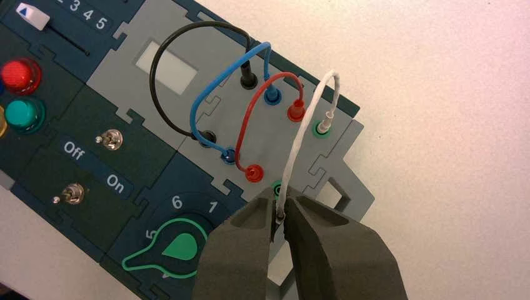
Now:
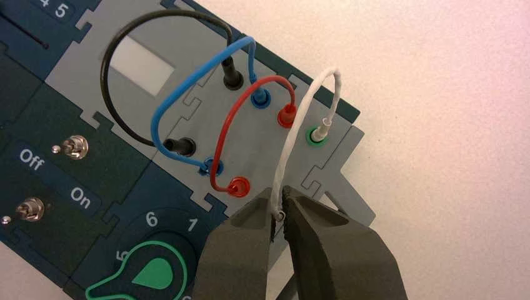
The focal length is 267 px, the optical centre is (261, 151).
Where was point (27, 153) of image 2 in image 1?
[70, 145]
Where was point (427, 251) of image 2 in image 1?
[426, 239]
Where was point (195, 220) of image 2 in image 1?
[215, 203]
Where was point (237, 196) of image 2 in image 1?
[253, 181]
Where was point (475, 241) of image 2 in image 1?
[471, 230]
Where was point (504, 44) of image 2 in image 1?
[493, 49]
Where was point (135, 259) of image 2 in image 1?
[165, 234]
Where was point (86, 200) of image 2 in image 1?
[120, 186]
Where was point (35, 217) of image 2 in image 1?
[77, 200]
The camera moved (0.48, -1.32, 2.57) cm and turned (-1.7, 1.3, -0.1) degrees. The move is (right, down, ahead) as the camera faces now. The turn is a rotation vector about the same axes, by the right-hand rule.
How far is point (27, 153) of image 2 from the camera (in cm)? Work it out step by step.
Match in image 1: (70, 145)
Lens distortion: small
Corrected for the turn = (70, 145) rotated by (1.7, -1.3, 0.1) degrees = (60, 137)
Shift in x = 60 - 27 = 33 px
Pixels from centre = 60 - 261 = -201 px
Depth = (focal length · move right - pixels from centre · move ahead) / shift = (267 · 0.48 - (-201) · 2.57) / 33 = (128.16 - (-516.57)) / 33 = 644.73 / 33 = 19.5 cm
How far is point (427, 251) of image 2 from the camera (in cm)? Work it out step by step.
Match in image 1: (426, 239)
Lens distortion: small
Corrected for the turn = (426, 239) rotated by (1.7, -1.3, 0.1) degrees = (416, 229)
Shift in y = 229 - 251 = -22 px
Pixels from centre = 229 - 151 = 78 px
Depth = (focal length · move down - pixels from centre · move ahead) / shift = (267 · (-1.32) - 78 · 2.57) / (-22) = (-352.44 - 200.46) / (-22) = -552.9 / (-22) = 25.1 cm
